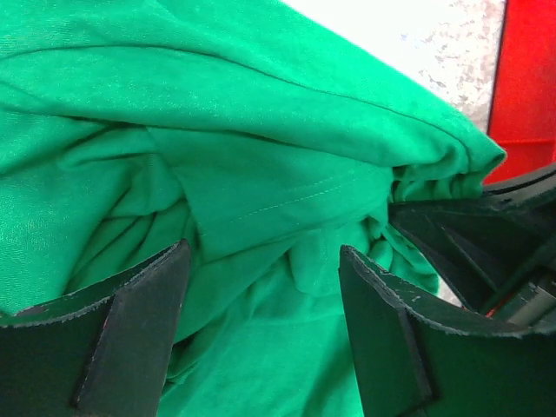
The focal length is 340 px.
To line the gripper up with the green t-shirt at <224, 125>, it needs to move 0.015 metres to the left.
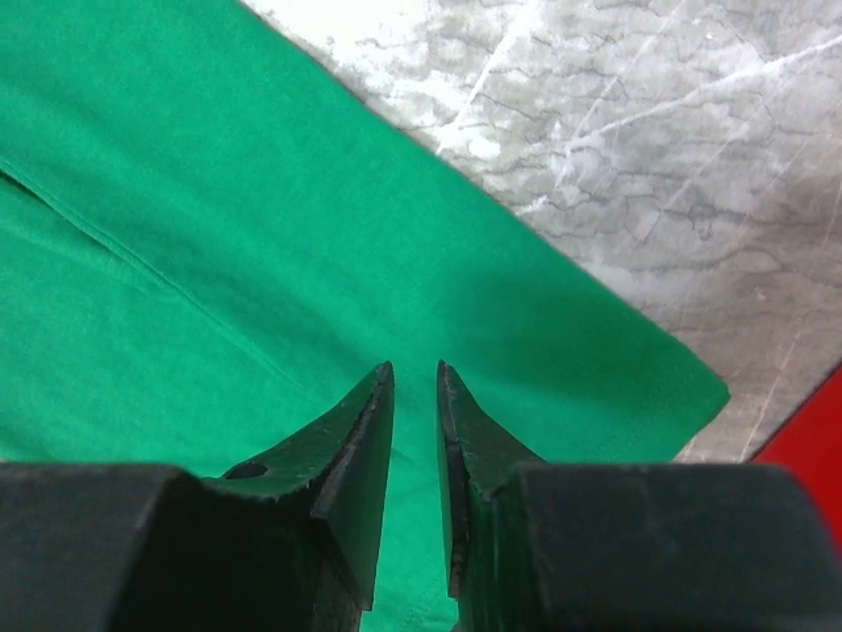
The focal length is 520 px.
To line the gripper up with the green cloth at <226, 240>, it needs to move 0.067 metres to the left.
